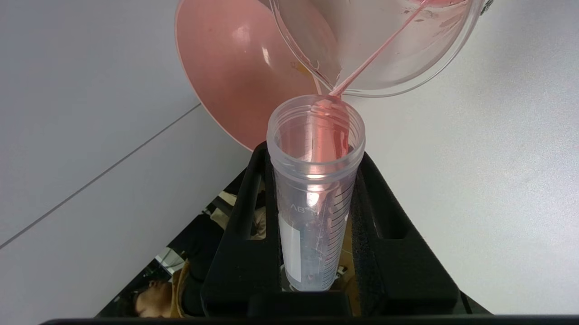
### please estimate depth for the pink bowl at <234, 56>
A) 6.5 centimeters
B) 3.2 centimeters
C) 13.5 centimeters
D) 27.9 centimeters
D) 27.9 centimeters

